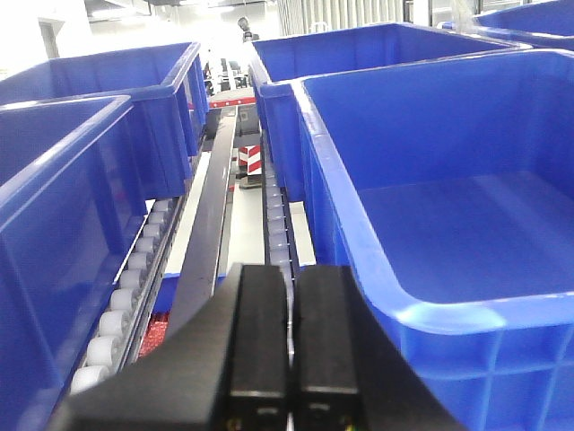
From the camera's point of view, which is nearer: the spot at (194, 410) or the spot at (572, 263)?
Comparing the spot at (194, 410) with the spot at (572, 263), the nearer to the camera is the spot at (194, 410).

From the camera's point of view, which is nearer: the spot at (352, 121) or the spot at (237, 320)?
Comparing the spot at (352, 121) with the spot at (237, 320), the nearer to the camera is the spot at (237, 320).

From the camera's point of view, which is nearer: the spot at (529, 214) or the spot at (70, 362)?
Comparing the spot at (529, 214) with the spot at (70, 362), the nearer to the camera is the spot at (70, 362).

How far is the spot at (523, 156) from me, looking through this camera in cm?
From where the picture was taken, the spot at (523, 156) is about 59.8 cm away.

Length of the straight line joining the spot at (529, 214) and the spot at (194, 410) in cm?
The distance of the spot at (529, 214) from the spot at (194, 410) is about 54.7 cm.

